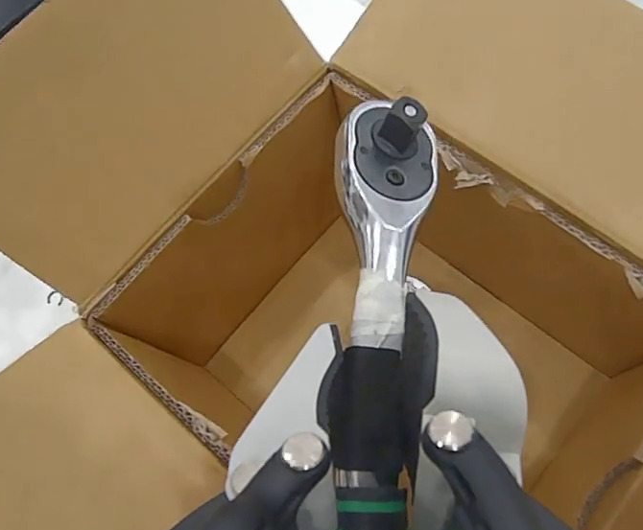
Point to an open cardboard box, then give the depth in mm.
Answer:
[590, 117], 259 mm

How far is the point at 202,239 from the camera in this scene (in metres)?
0.34

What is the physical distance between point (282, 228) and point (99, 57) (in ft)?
0.57

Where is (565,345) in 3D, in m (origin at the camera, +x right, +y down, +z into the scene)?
(0.213, 0.074, 0.375)

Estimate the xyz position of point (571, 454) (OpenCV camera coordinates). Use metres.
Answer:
(0.184, 0.144, 0.310)

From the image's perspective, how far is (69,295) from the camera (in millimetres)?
299

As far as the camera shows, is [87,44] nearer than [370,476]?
No

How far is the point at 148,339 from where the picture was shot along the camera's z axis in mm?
356

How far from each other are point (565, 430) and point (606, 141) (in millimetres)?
239

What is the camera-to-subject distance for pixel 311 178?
394mm

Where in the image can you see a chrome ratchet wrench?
[382, 182]

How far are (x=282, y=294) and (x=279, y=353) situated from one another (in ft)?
0.18

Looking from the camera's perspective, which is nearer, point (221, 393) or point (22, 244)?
point (22, 244)

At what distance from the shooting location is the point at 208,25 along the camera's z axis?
11.71 inches

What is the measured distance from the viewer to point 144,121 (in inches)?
11.60

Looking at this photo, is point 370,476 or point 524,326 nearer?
point 370,476

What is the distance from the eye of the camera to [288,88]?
32.6 cm

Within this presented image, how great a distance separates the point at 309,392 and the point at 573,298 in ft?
0.92

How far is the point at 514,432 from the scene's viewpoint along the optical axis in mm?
87
